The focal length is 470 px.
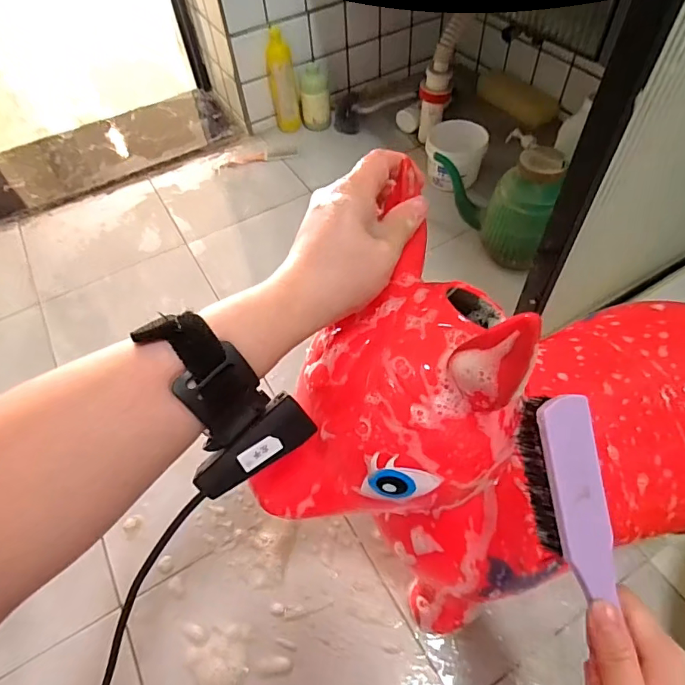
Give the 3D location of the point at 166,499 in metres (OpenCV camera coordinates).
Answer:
(-0.248, 0.222, 0.663)

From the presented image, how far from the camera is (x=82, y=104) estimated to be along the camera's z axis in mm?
1373

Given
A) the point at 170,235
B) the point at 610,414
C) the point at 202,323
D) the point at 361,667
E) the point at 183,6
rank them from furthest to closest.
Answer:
the point at 183,6 > the point at 170,235 > the point at 361,667 > the point at 610,414 > the point at 202,323

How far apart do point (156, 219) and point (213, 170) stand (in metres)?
0.19

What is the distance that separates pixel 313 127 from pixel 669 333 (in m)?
0.94

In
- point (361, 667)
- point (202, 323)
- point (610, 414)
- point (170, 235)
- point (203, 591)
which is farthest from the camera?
point (170, 235)

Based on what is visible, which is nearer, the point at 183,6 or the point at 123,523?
the point at 123,523

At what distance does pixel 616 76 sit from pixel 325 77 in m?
0.84

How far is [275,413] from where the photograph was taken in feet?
0.86

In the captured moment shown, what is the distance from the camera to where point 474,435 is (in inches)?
10.66

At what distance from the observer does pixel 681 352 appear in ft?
1.43

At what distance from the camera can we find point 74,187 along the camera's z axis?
1076 mm

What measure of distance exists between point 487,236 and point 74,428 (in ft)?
2.54

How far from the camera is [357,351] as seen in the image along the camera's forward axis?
0.28m

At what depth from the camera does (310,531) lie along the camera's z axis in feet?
2.08

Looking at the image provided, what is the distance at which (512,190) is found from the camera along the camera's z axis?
2.499ft

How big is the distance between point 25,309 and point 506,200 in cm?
89.0

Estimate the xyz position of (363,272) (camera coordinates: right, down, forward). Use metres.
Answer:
(0.012, -0.038, 0.256)

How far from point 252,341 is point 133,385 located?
0.06 m

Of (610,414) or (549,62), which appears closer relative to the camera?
(610,414)

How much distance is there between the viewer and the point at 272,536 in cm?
63.2

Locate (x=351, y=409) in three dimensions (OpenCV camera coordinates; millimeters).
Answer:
(5, 39, 274)

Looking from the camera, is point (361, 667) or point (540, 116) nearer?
point (361, 667)
